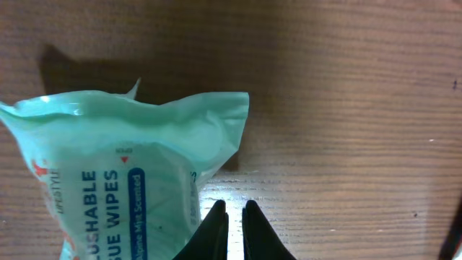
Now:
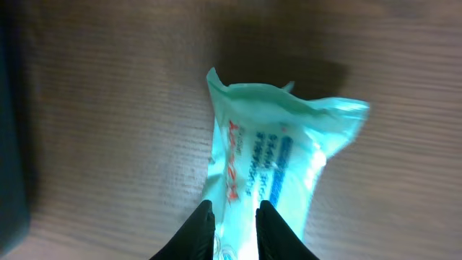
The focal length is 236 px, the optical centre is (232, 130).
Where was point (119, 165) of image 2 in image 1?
out of view
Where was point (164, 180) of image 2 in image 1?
[18, 241]
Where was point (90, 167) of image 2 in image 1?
out of view
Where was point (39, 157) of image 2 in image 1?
out of view
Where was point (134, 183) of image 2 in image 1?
out of view
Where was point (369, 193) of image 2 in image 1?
[304, 209]
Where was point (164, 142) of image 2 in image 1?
[6, 184]
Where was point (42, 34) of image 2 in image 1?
out of view
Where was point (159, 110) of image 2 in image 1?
out of view
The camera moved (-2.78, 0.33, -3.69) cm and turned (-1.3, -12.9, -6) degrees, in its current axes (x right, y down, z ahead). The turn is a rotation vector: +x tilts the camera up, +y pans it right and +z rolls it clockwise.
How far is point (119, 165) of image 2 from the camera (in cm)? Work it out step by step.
Match in image 1: out of view, so can't triangulate
Estimated depth ≈ 16.1 cm
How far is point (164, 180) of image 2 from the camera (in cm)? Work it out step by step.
Match in image 1: (18, 241)
Lens distortion: small
Corrected for the turn = (18, 241) rotated by (1.3, 12.9, 6) degrees = (93, 201)
Disparity in x = 93 - 164 = -71 px
Pixels from centre = 93 - 232 = -139 px
Depth = (focal length * move right - pixels from centre * move ahead) / disparity = (236 * (-2.78) - (-139) * (-3.69)) / (-71) = (-656.08 - 512.91) / (-71) = -1168.99 / (-71) = 16.5 cm
